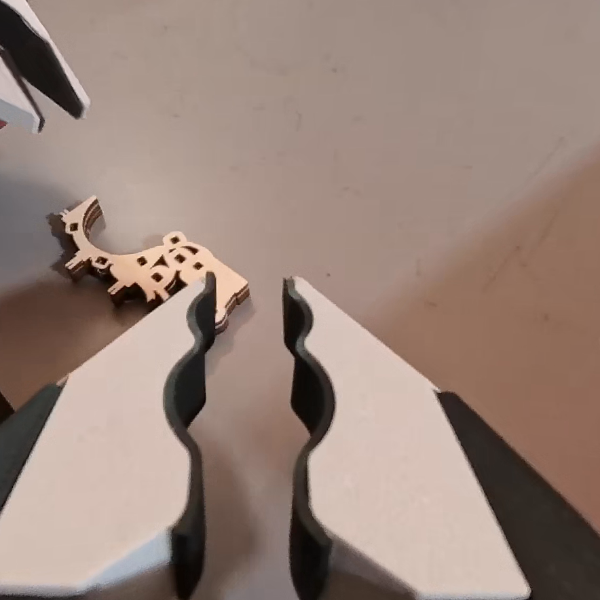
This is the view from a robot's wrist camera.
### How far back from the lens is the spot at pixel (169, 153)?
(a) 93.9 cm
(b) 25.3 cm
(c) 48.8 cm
b

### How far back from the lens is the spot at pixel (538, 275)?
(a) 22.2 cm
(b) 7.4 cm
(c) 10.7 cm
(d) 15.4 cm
a

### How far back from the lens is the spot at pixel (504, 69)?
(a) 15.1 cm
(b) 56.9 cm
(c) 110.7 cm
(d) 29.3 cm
d

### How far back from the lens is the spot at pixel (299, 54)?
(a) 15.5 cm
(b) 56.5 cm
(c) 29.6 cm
c

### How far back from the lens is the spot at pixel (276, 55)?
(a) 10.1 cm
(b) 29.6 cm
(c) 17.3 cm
b

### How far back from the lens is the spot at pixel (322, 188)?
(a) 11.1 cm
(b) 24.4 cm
b

